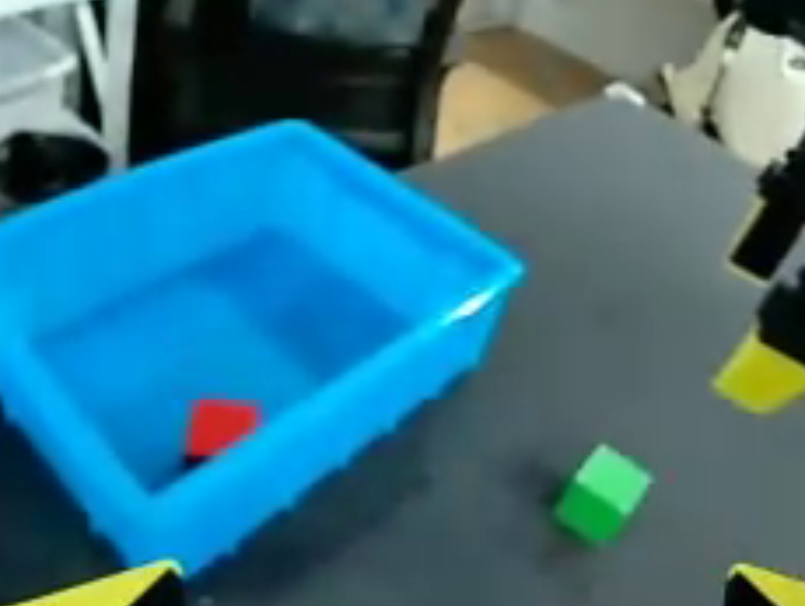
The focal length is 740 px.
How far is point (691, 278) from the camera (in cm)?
55.5
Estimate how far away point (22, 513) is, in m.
0.261
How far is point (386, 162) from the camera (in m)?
1.293
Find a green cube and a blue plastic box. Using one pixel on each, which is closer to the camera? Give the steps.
Green cube: pixel (607, 492), depth ≈ 32.5 cm
Blue plastic box: pixel (120, 288), depth ≈ 36.2 cm
Compare the depths: 32.5 < 36.2
Closer: green cube
